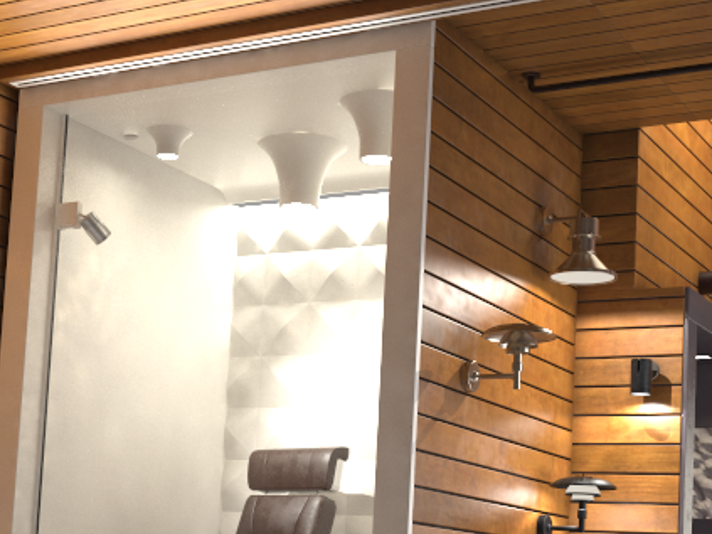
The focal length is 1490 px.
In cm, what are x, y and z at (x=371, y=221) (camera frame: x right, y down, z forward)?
(7, -23, 768)

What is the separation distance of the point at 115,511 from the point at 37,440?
2.19 ft

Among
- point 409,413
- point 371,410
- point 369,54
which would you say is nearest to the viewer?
point 409,413

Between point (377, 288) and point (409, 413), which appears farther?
point (377, 288)

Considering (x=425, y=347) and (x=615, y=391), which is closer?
(x=425, y=347)

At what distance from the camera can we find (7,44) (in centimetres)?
632

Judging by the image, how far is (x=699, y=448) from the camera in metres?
7.99

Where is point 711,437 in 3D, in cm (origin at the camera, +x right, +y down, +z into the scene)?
(185, 90, 799)

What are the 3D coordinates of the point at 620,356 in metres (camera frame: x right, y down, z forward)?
(1.21, 0.42, 7.00)

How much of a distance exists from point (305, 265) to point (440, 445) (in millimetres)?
2306

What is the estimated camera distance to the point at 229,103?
653 cm

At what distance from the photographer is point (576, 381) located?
7.06 m

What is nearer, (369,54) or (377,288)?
(369,54)

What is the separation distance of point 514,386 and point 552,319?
1072mm

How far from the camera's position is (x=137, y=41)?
20.5 feet

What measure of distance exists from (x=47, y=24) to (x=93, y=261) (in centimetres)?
124

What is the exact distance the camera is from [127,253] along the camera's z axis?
7.13m

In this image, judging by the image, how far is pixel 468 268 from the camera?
601 cm

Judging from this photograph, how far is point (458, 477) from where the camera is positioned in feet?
19.1

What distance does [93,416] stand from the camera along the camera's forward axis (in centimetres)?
680

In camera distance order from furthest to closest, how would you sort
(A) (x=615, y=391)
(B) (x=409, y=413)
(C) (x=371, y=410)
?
(C) (x=371, y=410), (A) (x=615, y=391), (B) (x=409, y=413)

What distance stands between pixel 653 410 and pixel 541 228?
3.23ft

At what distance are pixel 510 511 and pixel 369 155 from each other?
1.60 metres
